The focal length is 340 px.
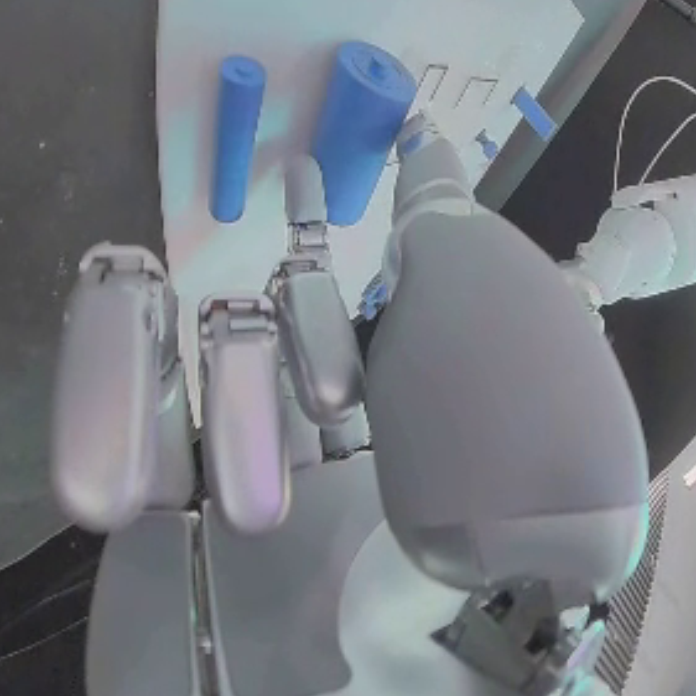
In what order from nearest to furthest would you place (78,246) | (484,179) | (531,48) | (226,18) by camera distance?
(226,18) < (78,246) < (531,48) < (484,179)

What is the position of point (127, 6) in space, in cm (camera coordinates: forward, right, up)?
(5.5, -5.8, 6.4)

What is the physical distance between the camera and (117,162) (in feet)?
0.288

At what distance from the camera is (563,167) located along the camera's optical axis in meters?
0.645

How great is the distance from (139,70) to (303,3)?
53 mm

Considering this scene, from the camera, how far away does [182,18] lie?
6.4cm

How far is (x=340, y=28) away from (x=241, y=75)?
4.5cm

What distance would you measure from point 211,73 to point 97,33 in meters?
0.036

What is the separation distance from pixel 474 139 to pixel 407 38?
155mm

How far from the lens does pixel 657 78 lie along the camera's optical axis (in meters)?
0.391

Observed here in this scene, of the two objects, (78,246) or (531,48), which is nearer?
(78,246)

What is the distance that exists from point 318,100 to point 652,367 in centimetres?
121.2

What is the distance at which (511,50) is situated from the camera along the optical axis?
0.179m

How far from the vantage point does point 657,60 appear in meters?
0.380

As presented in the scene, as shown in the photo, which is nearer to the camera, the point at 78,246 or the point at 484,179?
the point at 78,246

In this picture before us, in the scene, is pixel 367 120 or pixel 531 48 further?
pixel 531 48

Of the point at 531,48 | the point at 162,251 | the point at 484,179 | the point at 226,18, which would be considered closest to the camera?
the point at 226,18

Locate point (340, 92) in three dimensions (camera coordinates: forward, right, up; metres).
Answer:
(0.100, -0.004, 0.069)

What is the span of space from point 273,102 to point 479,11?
0.398ft

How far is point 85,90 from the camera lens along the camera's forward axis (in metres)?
0.064

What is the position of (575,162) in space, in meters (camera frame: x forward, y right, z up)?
(0.614, 0.536, 0.327)

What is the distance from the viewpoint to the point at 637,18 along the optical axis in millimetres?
368

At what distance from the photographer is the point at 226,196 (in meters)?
0.110
